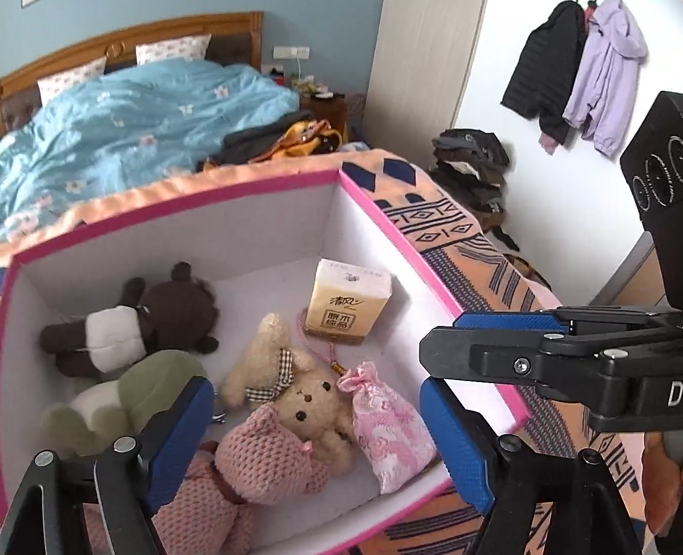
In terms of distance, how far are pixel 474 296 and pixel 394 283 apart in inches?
5.89

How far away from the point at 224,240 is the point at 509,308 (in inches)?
12.21

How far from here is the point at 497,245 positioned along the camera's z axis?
1326 mm

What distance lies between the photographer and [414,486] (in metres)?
0.14

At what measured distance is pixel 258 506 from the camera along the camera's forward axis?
0.17m

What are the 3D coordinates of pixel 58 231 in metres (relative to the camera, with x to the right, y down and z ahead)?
(-0.379, -0.071, 0.295)

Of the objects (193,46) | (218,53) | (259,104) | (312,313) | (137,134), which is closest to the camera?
(312,313)

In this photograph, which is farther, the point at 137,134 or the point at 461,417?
the point at 137,134

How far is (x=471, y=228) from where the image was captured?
41.5 cm

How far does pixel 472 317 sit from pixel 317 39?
7.053ft

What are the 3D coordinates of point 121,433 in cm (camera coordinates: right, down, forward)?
(-13.1, 9.2, 13.7)

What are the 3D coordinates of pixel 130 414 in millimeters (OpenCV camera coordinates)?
(-125, 81, 144)

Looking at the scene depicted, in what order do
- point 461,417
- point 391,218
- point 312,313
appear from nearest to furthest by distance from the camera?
point 461,417 < point 312,313 < point 391,218

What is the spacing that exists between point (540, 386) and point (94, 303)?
1.026 ft

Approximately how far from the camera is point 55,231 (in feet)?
0.98

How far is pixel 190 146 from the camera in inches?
28.15

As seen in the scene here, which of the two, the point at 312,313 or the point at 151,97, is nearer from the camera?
the point at 312,313

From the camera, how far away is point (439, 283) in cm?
18.9

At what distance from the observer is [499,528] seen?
0.138 feet

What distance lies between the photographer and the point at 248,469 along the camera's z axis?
136 mm

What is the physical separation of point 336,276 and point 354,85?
2.22m

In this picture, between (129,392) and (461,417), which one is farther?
(129,392)

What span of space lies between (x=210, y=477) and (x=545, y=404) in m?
0.31
